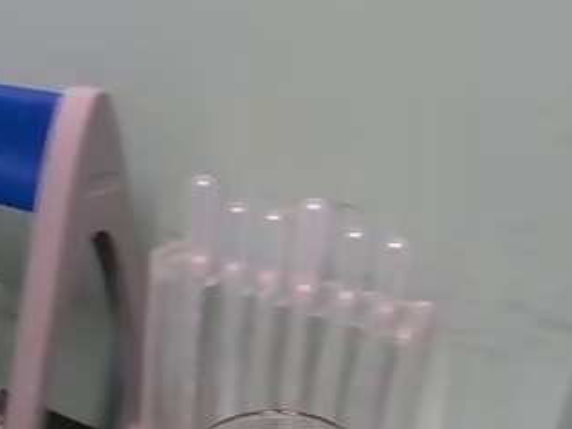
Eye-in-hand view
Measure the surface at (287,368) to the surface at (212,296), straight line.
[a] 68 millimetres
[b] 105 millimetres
a
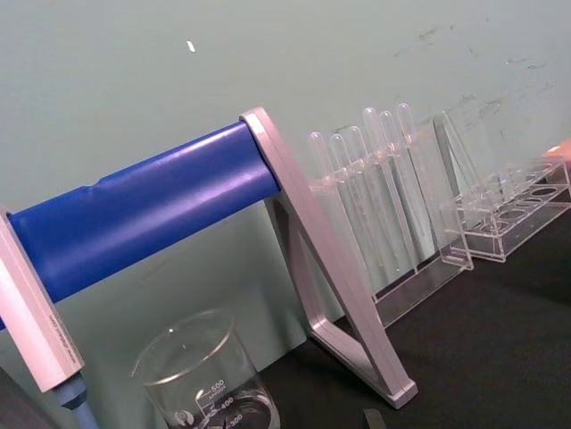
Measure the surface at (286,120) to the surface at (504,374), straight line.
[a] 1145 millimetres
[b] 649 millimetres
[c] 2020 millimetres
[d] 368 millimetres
d
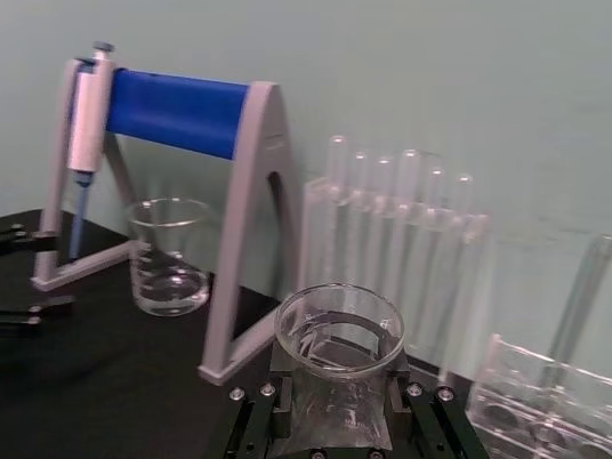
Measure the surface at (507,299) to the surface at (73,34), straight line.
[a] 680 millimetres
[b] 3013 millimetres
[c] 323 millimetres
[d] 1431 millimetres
a
